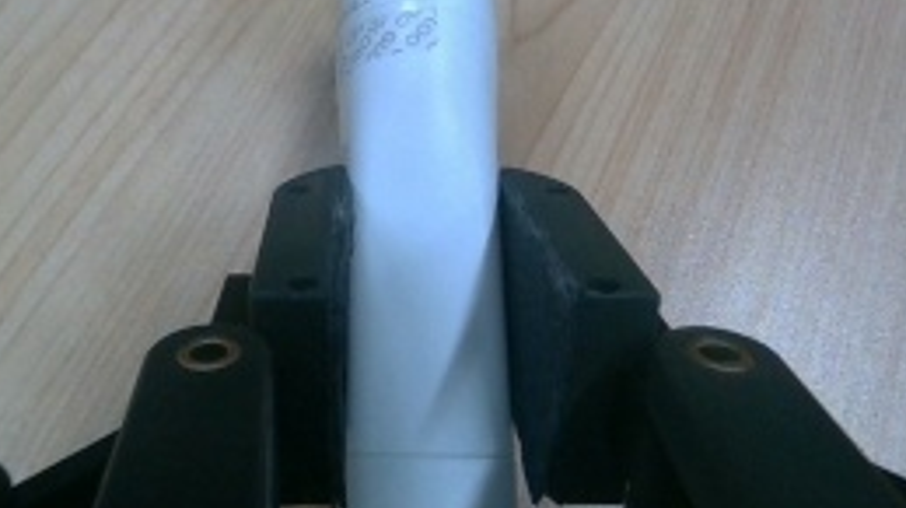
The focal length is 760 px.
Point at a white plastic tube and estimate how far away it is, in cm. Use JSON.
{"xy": [414, 190], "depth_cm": 9.3}
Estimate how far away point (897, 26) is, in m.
0.135
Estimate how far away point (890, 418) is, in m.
0.107
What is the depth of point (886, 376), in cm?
10.9
